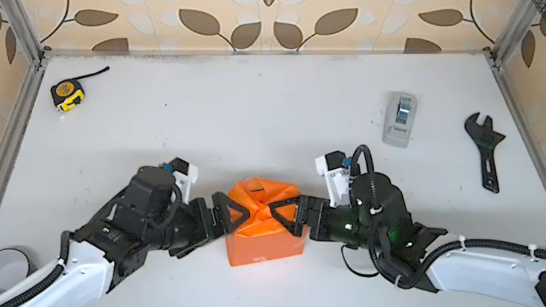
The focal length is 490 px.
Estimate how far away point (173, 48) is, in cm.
125.9
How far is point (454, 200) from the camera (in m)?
0.972
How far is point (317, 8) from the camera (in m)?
1.161
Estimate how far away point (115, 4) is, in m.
1.148
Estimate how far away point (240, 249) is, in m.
0.899
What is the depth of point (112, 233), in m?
0.627
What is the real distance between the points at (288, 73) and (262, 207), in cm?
46.8
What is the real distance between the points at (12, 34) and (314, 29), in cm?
73.4
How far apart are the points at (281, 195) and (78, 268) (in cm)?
37.8
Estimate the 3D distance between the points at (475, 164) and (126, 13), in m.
0.857
